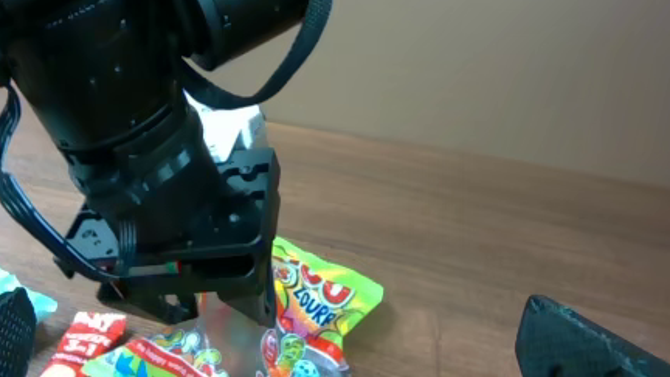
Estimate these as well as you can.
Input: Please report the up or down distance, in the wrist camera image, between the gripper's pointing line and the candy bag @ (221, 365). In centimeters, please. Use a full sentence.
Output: The up/down offset of the candy bag @ (221, 365) from the tool axis, in the end effector's frame, is 14.9 cm down.
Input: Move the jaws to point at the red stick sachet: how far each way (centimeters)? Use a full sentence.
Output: For the TCP to aim directly at the red stick sachet, the required in-plane correction is 11.9 cm left and 16.2 cm down.
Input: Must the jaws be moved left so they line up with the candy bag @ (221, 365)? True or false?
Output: true
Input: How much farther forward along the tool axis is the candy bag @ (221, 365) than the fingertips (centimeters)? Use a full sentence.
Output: Only counting the approach direction, the candy bag @ (221, 365) is forward of the fingertip plane by 11.7 cm.
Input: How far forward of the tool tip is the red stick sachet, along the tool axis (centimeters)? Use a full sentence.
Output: Only counting the approach direction, the red stick sachet is forward of the fingertip plane by 12.2 cm.
